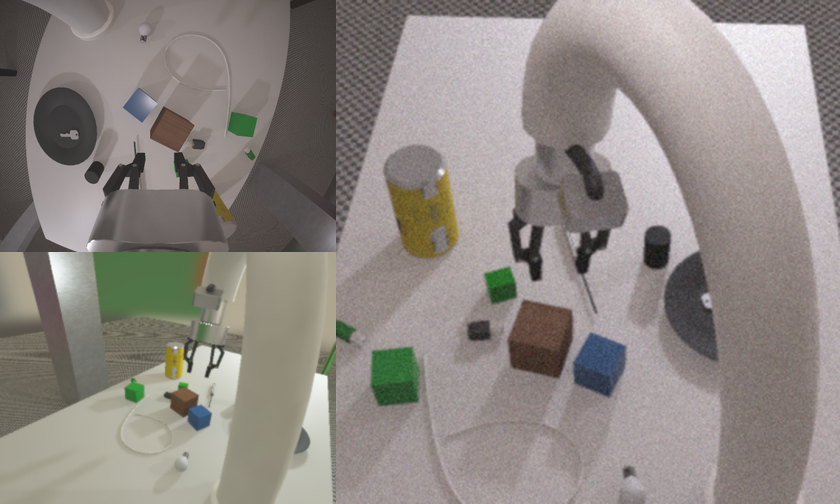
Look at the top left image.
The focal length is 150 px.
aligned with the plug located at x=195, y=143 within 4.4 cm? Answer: Nope.
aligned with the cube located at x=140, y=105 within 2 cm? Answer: Nope.
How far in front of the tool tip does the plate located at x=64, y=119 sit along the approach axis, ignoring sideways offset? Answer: 9 cm forward.
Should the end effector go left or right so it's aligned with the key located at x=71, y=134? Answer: Pretty sure it's left.
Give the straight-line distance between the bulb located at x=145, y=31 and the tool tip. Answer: Around 21 cm, I'd say.
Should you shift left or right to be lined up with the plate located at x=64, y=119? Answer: I'm going with left.
